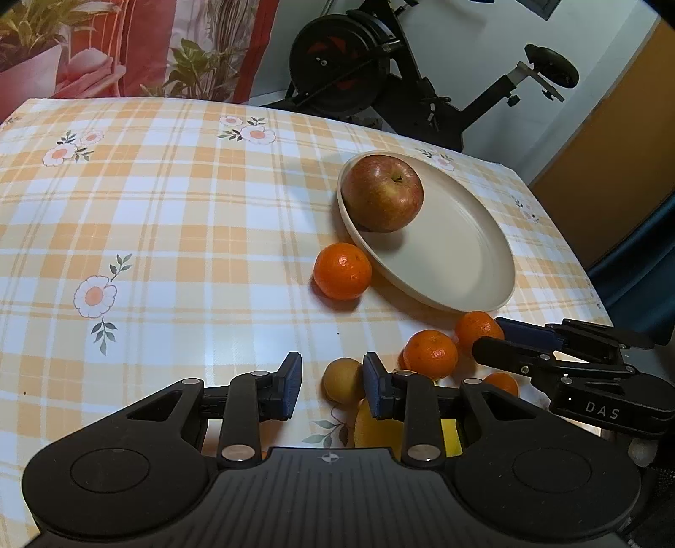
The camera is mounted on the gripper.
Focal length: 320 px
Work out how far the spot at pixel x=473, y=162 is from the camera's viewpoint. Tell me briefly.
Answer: Looks like 47.2 centimeters.
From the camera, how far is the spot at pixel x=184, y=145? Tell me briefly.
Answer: I'd say 25.7 centimeters.
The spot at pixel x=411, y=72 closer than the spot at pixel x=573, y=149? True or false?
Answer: False.
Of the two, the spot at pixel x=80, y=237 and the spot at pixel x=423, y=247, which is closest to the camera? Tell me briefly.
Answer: That would be the spot at pixel x=80, y=237.
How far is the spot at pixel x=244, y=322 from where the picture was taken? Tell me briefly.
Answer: Looks like 18.9 centimeters.
